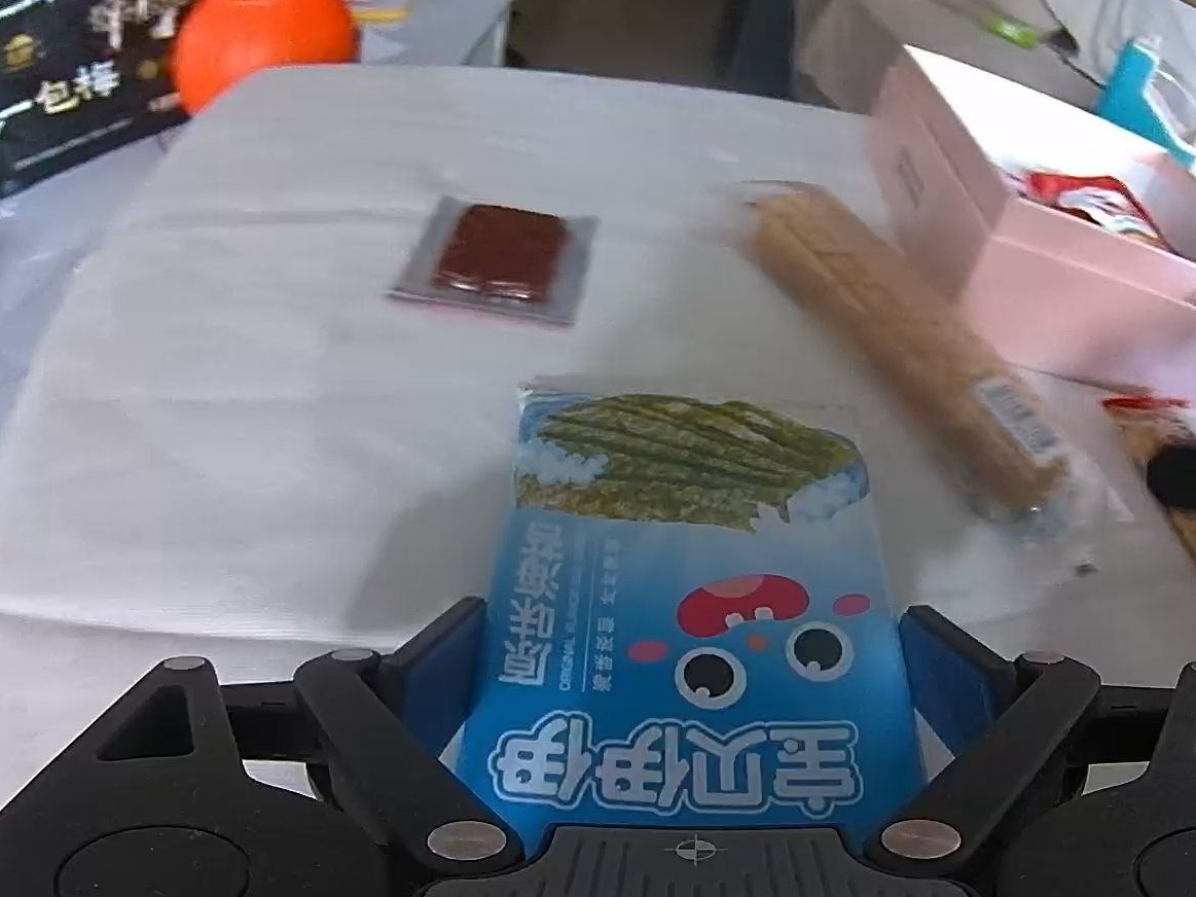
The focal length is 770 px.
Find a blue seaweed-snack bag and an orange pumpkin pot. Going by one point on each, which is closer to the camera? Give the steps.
Blue seaweed-snack bag: pixel (692, 654), depth ≈ 13.1 cm
Orange pumpkin pot: pixel (253, 24), depth ≈ 43.7 cm
Depths: 13.1 < 43.7
Closer: blue seaweed-snack bag
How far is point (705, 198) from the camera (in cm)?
33.0
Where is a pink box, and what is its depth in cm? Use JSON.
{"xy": [1070, 297], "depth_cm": 26.6}
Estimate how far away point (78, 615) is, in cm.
13.3
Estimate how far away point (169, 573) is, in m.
0.149
